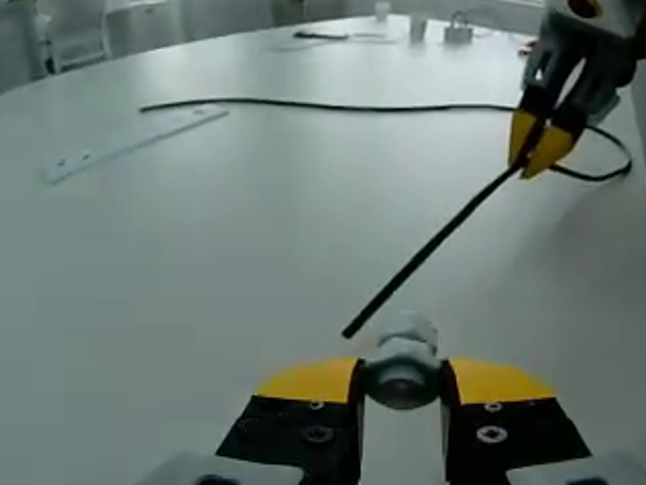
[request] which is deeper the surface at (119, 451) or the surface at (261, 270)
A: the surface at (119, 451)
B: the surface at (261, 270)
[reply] B: the surface at (261, 270)
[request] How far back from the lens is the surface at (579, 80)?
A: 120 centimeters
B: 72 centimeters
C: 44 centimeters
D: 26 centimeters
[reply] D: 26 centimeters
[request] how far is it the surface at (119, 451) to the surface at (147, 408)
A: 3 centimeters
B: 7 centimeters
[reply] A: 3 centimeters
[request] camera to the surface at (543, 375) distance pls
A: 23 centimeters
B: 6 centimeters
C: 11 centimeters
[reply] A: 23 centimeters
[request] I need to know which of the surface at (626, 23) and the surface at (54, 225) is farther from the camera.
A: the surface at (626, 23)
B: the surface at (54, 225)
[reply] B: the surface at (54, 225)
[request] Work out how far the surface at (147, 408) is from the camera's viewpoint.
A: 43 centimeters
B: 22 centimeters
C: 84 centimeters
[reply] B: 22 centimeters
